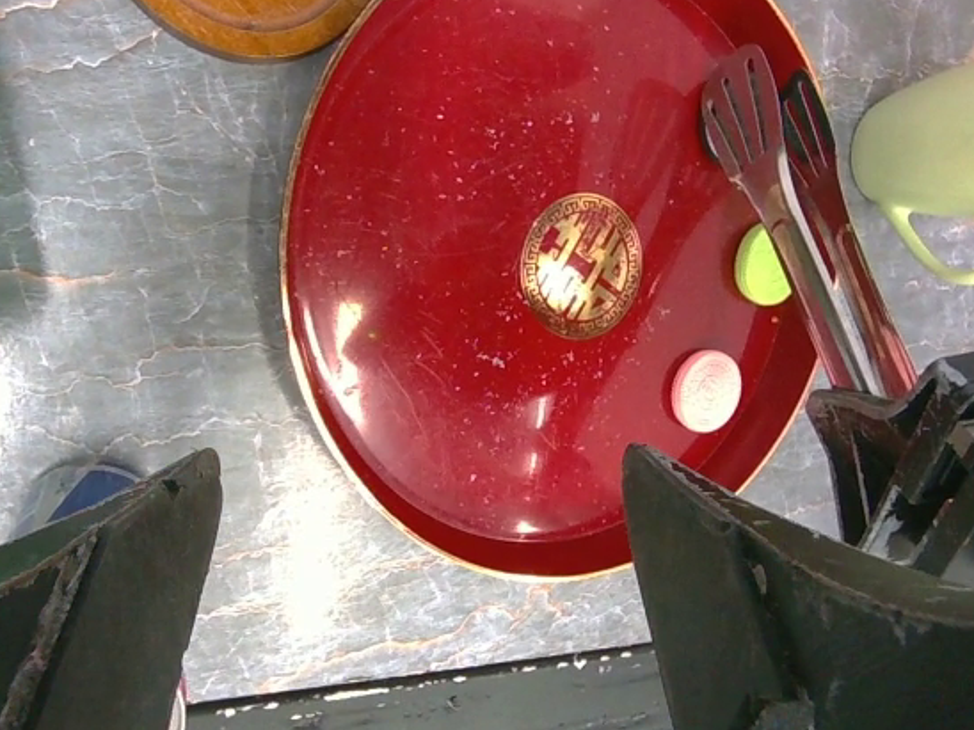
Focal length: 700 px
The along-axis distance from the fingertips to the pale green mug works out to 24.6 cm.
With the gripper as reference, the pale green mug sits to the right.
